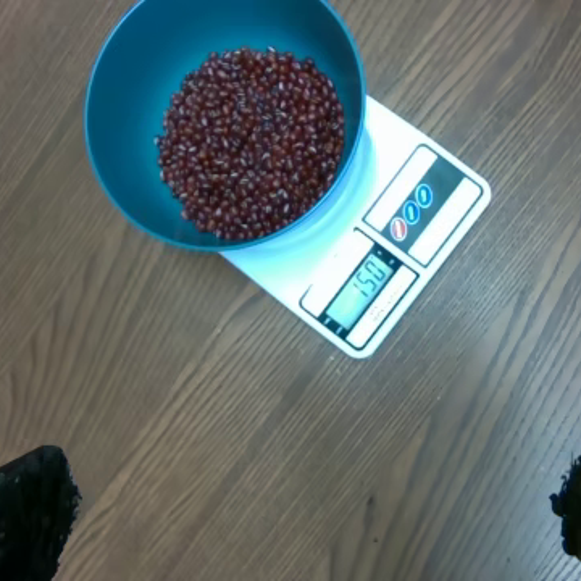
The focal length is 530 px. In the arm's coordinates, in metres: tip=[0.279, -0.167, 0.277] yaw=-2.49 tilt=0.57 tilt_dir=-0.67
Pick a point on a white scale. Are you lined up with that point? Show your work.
White scale: pixel (347, 268)
Where the gripper would land: (389, 375)
Gap right in the image ~ -0.028 m
Gap up in the image ~ 0.074 m
Image right, in the arm's axes = (cos(yaw), sin(yaw)) = (cos(-2.49), sin(-2.49)) = (-0.795, -0.606)
Image up, in the arm's axes = (-sin(yaw), cos(yaw)) = (0.606, -0.795)
Move = gap right * image right + gap up * image up = -0.028 * (-0.795, -0.606) + 0.074 * (0.606, -0.795) = (0.067, -0.042) m
New position = tip + move = (0.279, -0.167) + (0.067, -0.042) = (0.346, -0.209) m
Length of the move = sqrt(0.067**2 + (-0.042)**2) = 0.079 m
Lined up (within 0.02 m)? 0.079 >= 0.02, so no
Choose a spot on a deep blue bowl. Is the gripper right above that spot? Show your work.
Deep blue bowl: pixel (171, 31)
Where the gripper would land: (389, 375)
Gap right in the image ~ -0.135 m
Gap up in the image ~ 0.221 m
Image right, in the arm's axes = (cos(yaw), sin(yaw)) = (cos(-2.49), sin(-2.49)) = (-0.795, -0.606)
Image up, in the arm's axes = (-sin(yaw), cos(yaw)) = (0.606, -0.795)
Move = gap right * image right + gap up * image up = -0.135 * (-0.795, -0.606) + 0.221 * (0.606, -0.795) = (0.241, -0.094) m
New position = tip + move = (0.279, -0.167) + (0.241, -0.094) = (0.520, -0.261) m
Length of the move = sqrt(0.241**2 + (-0.094)**2) = 0.259 m
Lined up (within 0.02 m)? 0.259 >= 0.02, so no
